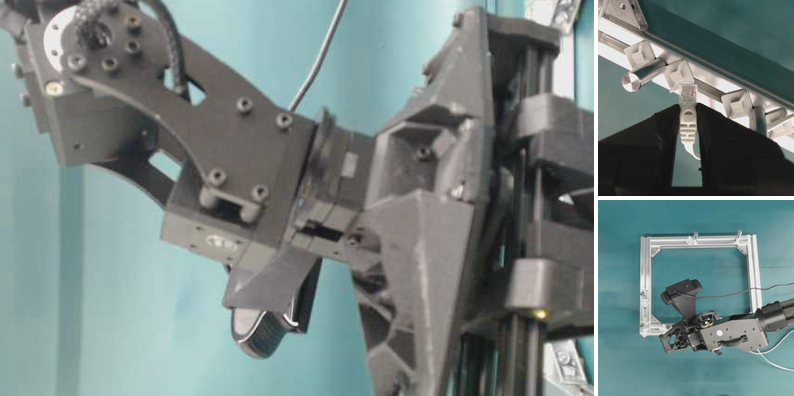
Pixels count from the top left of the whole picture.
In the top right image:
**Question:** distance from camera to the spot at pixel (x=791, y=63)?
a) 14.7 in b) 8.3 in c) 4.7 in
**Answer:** b) 8.3 in

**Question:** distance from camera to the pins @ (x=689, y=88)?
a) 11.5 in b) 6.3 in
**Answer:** b) 6.3 in

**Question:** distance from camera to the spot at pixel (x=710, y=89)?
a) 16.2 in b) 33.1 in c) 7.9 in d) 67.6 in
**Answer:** c) 7.9 in

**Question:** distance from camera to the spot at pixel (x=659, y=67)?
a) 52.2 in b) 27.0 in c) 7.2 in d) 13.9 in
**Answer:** c) 7.2 in

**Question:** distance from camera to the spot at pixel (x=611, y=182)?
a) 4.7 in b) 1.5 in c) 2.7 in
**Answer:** c) 2.7 in

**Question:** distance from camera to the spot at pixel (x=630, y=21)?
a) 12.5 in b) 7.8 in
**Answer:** b) 7.8 in

